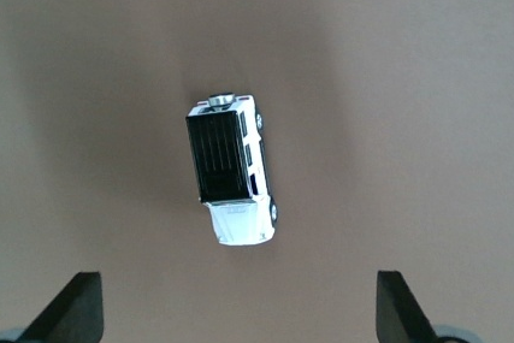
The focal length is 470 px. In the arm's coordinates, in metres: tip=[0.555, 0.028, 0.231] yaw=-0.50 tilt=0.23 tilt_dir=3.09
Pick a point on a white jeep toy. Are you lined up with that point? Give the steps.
White jeep toy: at (224, 123)
Going straight down, the gripper lands at: (314, 126)
Gap right in the image: about -0.063 m
Gap up in the image: about 0.012 m
Image right, in the arm's axes = (cos(yaw), sin(yaw)) = (cos(-0.50), sin(-0.50)) = (0.878, -0.479)
Image up, in the arm's axes = (-sin(yaw), cos(yaw)) = (0.479, 0.878)
Move = gap right * image right + gap up * image up = -0.063 * (0.878, -0.479) + 0.012 * (0.479, 0.878) = (-0.050, 0.041) m
Goal = tip + move = (0.555, 0.028) + (-0.050, 0.041) = (0.505, 0.069) m
Length of the move = sqrt((-0.050)^2 + 0.041^2) = 0.065 m
Lined up (within 0.02 m)? 0.065 >= 0.02, so no
